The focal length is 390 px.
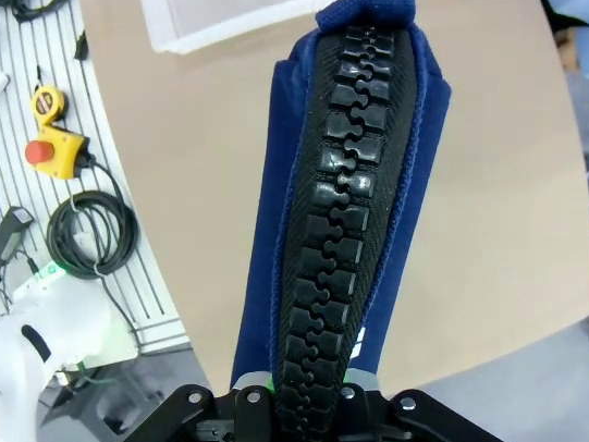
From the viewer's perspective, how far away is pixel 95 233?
1.974 ft

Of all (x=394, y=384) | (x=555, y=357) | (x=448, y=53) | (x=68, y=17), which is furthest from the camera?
(x=555, y=357)

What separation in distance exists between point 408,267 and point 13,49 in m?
0.782

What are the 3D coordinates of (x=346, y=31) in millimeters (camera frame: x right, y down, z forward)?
(13, -50, 95)

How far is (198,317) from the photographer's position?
1.634 ft

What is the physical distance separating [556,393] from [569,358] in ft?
0.642

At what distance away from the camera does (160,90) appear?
0.447 meters

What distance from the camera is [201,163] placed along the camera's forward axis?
46.2 centimetres

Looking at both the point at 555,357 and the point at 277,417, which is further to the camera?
the point at 555,357

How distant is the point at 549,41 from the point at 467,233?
29.0 cm

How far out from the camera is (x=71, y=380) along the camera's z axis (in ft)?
2.000

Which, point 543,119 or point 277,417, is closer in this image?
point 277,417

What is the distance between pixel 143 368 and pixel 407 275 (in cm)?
140.4

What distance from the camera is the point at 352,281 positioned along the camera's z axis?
9.2 cm

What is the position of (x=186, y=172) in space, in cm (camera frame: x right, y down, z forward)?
(-13.0, -5.9, 46.4)

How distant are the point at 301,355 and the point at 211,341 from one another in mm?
440

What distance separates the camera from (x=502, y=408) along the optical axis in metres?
1.497

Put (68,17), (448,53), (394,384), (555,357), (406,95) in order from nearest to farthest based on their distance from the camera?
(406,95) < (448,53) < (394,384) < (68,17) < (555,357)

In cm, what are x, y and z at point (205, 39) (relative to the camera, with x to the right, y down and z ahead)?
(-9.9, -20.1, 40.0)

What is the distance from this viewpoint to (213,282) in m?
0.489

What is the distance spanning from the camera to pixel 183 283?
490 mm

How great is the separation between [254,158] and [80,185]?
0.349 m
